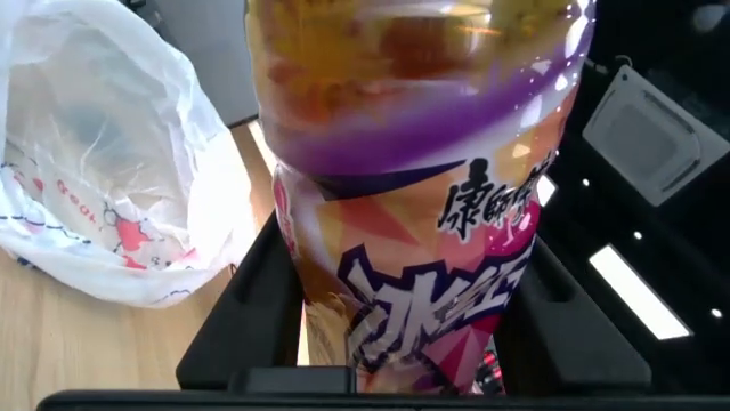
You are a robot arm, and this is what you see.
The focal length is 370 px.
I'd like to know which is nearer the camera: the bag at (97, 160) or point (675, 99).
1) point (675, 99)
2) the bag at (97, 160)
2)
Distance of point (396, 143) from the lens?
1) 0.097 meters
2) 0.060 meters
2)
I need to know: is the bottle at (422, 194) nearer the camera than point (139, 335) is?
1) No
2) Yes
2)
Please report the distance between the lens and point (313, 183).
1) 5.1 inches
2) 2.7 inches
2)
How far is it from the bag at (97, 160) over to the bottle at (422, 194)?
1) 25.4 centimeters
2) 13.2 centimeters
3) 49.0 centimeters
3)
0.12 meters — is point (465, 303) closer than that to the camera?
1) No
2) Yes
2)
